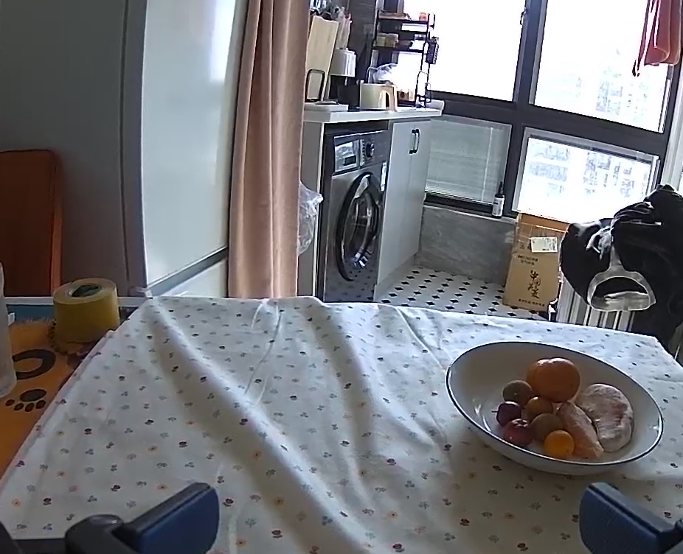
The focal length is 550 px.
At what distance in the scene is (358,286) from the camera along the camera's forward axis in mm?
2270

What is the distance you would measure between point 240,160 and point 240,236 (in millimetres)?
197

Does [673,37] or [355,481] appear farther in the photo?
[673,37]

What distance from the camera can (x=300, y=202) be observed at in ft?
5.459

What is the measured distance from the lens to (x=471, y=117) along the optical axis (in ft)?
9.455

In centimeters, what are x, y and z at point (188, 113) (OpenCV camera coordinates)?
(-33.9, -36.4, 114.3)

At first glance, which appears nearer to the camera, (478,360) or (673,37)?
(478,360)

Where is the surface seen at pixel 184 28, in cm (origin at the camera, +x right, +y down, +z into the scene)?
(-34.0, -53.4, 105.0)

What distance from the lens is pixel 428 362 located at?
0.573 m

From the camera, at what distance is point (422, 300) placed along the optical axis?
263.0cm

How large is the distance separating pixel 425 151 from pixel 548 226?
749 mm

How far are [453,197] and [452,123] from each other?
16.79 inches

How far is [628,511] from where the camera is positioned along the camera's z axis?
100mm

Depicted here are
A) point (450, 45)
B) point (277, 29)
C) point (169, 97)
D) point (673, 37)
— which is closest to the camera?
point (169, 97)

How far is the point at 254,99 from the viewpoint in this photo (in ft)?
4.313

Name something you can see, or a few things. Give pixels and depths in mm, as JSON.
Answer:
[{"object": "cloth", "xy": [334, 426], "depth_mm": 459}]

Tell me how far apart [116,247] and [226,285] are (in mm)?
371

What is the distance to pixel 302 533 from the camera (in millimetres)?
338
